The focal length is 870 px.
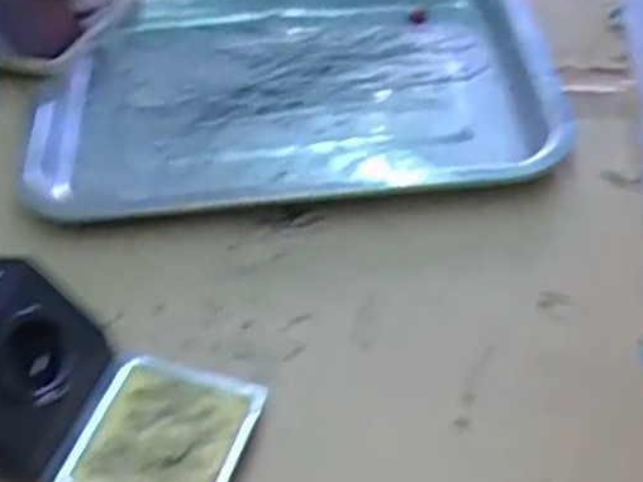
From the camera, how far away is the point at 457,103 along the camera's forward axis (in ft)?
1.734

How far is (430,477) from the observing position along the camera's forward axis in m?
0.376

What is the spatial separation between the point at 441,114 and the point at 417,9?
0.102 metres

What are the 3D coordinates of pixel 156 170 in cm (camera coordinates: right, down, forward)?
(-9.4, -4.0, 49.7)

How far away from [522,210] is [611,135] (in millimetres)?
75

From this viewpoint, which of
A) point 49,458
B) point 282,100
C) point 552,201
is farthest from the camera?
point 282,100

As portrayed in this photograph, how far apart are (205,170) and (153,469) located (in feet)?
0.613

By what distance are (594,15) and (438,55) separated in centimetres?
12.2

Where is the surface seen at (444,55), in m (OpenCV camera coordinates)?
(0.078, -0.117, 0.549)

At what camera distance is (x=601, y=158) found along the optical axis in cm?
47.3

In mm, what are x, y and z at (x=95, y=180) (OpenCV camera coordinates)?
(-127, -34, 492)

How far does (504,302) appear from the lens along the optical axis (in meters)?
0.434

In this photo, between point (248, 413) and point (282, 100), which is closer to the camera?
point (248, 413)

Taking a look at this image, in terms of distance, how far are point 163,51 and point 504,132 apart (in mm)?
230

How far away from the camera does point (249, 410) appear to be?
0.377 m

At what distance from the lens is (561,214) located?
1.509 feet

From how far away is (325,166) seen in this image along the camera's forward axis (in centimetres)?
49.9

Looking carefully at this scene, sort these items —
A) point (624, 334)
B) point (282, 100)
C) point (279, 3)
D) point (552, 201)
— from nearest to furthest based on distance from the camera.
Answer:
point (624, 334)
point (552, 201)
point (282, 100)
point (279, 3)

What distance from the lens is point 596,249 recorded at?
0.445 m

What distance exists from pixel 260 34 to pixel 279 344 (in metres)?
0.243

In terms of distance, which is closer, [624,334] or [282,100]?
[624,334]

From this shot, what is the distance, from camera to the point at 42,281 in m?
0.363

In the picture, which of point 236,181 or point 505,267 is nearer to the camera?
point 505,267
